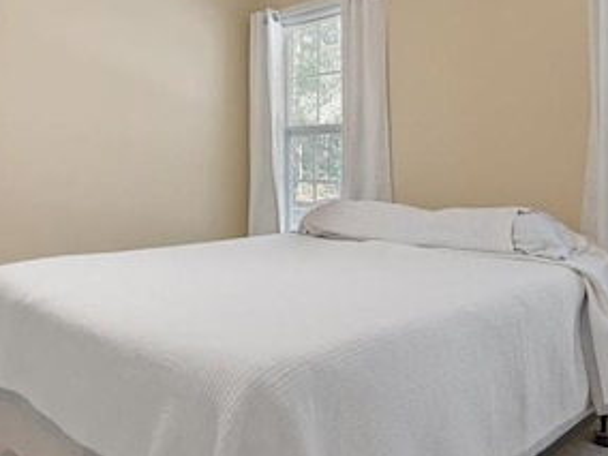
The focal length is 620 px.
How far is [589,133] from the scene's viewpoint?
104 inches

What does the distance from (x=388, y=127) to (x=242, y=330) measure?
2.20 metres

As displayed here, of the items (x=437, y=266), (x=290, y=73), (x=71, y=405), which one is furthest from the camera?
(x=290, y=73)

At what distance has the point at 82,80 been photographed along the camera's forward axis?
3309mm

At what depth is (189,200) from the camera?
153 inches

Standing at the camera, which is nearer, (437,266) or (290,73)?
(437,266)

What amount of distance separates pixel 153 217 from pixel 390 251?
1.65 m

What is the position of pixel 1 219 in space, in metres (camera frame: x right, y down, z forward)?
(-1.54, -0.05, 3.08)

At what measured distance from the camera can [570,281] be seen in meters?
2.18

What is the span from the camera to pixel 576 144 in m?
2.74

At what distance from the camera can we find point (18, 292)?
1929mm

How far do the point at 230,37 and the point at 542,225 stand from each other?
8.02ft

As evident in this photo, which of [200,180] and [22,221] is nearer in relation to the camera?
[22,221]

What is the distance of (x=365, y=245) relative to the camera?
2858 millimetres

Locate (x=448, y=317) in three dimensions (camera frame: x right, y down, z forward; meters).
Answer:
(0.36, 0.22, 1.66)

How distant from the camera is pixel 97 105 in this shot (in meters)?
3.39

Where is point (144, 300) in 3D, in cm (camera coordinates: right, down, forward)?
(-45, 20, 176)

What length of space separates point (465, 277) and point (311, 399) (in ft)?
3.23

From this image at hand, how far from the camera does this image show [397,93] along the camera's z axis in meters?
3.39

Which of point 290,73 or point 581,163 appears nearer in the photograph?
point 581,163

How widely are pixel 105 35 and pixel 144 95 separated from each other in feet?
1.34

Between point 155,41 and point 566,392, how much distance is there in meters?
2.83

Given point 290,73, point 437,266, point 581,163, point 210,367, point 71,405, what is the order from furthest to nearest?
point 290,73
point 581,163
point 437,266
point 71,405
point 210,367
